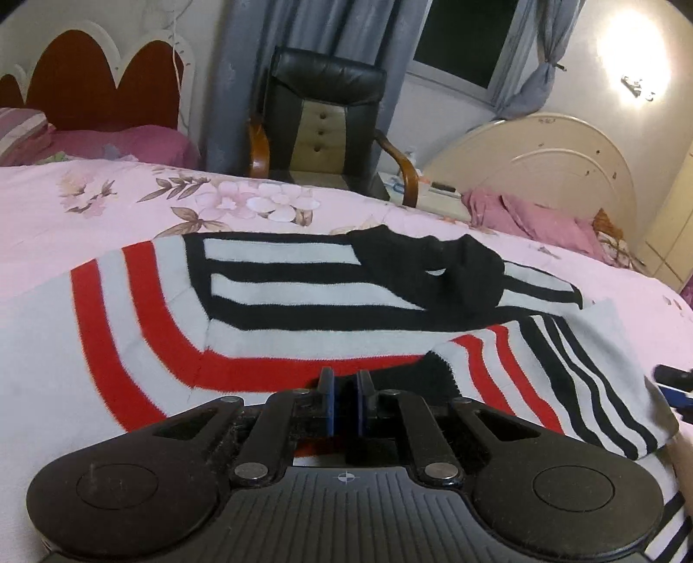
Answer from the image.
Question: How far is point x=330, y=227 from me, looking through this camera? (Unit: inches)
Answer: Around 10.3 inches.

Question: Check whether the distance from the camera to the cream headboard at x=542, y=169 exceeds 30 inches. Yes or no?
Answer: yes

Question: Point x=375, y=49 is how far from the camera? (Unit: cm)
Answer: Close to 99.9 centimeters.

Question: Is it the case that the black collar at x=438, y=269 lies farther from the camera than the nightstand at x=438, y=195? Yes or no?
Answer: no

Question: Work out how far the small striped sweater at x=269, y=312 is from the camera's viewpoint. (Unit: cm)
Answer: The small striped sweater at x=269, y=312 sits about 17.8 centimeters away.

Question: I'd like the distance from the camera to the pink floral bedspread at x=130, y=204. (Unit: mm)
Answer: Somewhere near 215 millimeters.

